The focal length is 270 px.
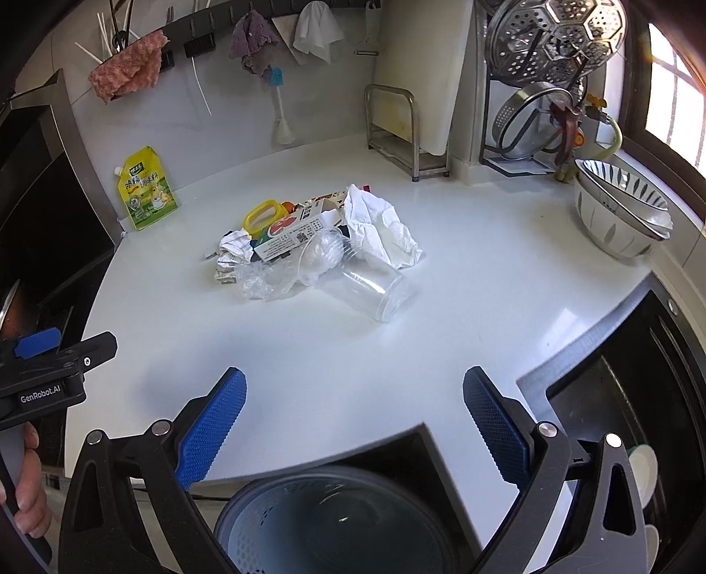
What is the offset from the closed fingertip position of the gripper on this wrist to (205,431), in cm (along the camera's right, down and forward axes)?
(-5.1, 0.7, -5.5)

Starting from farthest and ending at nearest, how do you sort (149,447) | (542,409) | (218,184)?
(218,184)
(542,409)
(149,447)

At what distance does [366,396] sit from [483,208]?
346mm

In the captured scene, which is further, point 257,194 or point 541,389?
point 257,194

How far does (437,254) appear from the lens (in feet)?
1.062

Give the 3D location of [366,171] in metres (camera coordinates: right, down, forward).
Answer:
(0.023, -0.255, 0.492)

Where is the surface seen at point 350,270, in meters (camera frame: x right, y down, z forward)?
(-0.005, -0.037, 0.319)

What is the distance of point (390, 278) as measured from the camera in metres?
0.303

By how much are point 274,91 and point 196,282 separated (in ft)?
1.405

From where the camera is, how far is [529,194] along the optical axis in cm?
41.8

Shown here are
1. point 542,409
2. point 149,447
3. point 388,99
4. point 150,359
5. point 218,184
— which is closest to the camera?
point 149,447

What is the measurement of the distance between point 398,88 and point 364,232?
30.0 cm

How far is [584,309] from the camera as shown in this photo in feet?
0.811

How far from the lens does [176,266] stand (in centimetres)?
36.6

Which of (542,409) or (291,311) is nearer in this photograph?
(542,409)

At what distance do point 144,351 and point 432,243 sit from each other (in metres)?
0.400

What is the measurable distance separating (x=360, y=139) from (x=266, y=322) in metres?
0.513

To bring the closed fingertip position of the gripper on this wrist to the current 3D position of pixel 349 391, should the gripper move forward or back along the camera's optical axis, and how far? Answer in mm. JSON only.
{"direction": "forward", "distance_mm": 96}

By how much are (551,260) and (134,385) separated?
0.564 m

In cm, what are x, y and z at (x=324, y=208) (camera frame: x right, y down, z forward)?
(-3.4, -10.7, 30.0)

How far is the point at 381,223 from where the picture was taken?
0.312 metres

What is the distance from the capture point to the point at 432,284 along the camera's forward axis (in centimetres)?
29.3

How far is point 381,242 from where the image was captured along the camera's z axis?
1.016 ft

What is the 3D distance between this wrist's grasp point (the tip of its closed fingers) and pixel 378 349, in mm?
122

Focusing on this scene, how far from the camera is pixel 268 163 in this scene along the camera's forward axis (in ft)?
1.770

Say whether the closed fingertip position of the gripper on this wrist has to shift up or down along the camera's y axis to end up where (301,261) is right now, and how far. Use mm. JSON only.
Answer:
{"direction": "up", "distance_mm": 80}
